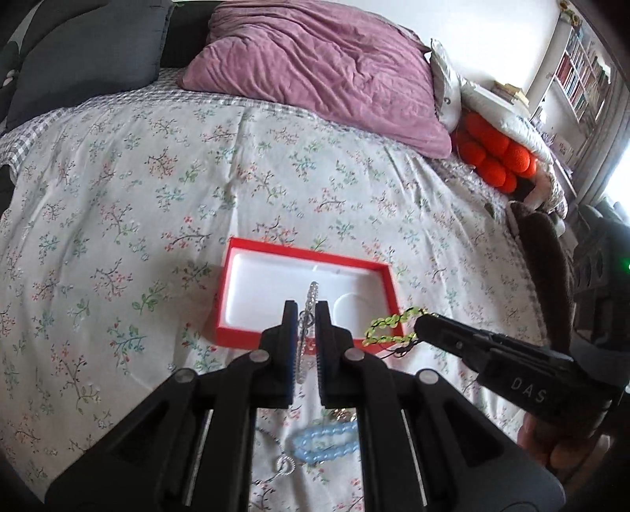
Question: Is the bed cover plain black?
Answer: No, it is a pale cover with a small floral pattern.

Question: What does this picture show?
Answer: A black gripper holds a shiny silvery strand over a bed with a floral cover, where a shallow box and some beads lie, with pillows at the far end.

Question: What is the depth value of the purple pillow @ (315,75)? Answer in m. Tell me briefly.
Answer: Looking through the camera, the purple pillow @ (315,75) is about 0.497 m away.

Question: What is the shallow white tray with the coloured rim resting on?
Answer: The bed

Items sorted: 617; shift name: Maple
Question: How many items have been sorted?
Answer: 617 items

